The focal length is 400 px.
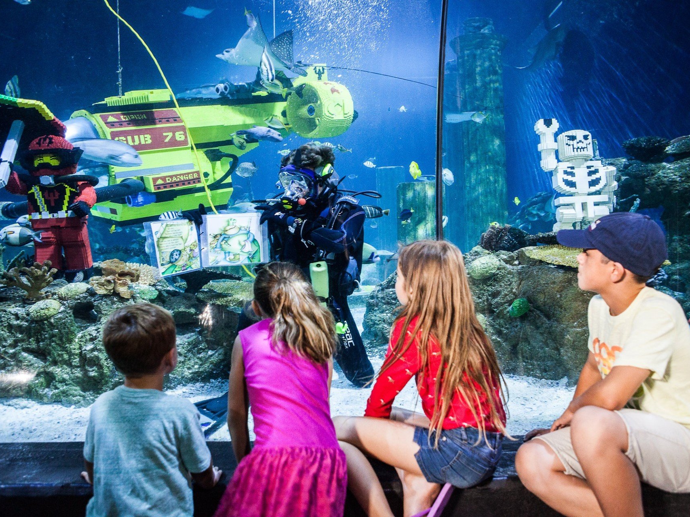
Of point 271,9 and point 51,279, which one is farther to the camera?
point 271,9

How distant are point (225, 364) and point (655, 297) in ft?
11.6

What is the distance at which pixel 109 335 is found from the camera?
1300 millimetres

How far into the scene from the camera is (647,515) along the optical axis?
1467 millimetres

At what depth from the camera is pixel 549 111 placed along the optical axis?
8798 millimetres

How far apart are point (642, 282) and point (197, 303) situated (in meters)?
3.68

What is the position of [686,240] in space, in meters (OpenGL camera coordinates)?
(4.07, 0.22, -4.80)

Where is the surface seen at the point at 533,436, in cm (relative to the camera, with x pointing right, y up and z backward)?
(80, -75, -170)

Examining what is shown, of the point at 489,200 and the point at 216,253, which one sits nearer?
the point at 216,253

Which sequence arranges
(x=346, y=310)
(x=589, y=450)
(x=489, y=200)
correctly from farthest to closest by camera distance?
1. (x=489, y=200)
2. (x=346, y=310)
3. (x=589, y=450)

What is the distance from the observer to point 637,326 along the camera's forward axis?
1366mm

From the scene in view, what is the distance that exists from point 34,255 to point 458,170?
8298mm

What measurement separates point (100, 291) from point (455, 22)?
838 cm

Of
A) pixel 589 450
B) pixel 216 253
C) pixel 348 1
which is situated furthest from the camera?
pixel 348 1

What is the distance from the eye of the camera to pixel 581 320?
3.88 meters

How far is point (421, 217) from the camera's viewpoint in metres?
6.50

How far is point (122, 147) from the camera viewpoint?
4517 millimetres

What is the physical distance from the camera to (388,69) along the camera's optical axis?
7869 millimetres

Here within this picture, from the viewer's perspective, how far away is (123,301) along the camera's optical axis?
3.97 m

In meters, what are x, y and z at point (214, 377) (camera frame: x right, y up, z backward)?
(-1.28, -1.16, -3.95)

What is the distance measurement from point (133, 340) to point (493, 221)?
9.16 meters

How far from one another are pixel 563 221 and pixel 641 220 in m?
3.27
